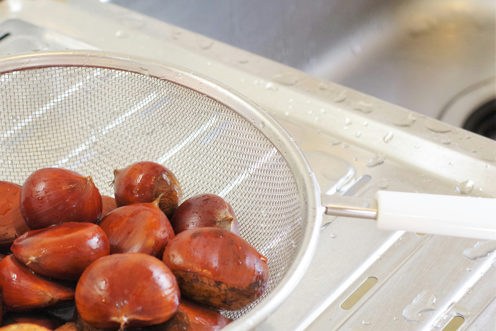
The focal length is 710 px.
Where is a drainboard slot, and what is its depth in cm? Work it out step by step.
Position in the image: (359, 293)
Edges: (341, 308), (376, 278)
Apparent span = √((376 - 341)² + (308 - 278)²) = 46 px
True span ≈ 2.0 cm
Depth = focal length × true span / apparent span = 710 × 2.0 / 46 = 30.9 cm
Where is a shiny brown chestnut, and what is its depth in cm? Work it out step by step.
Position in the image: (217, 268)
Edges: (166, 247), (265, 288)
Apparent span = √((265 - 166)² + (288 - 247)²) = 107 px
True span ≈ 3.7 cm
Depth = focal length × true span / apparent span = 710 × 3.7 / 107 = 24.6 cm
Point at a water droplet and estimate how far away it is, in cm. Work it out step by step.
Position in the image: (419, 306)
Edges: (405, 318), (435, 293)
Apparent span = √((435 - 405)² + (318 - 293)²) = 39 px
True span ≈ 1.6 cm
Depth = focal length × true span / apparent span = 710 × 1.6 / 39 = 29.1 cm
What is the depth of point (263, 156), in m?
0.294
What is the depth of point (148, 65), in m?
0.307
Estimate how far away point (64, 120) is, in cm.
34.7
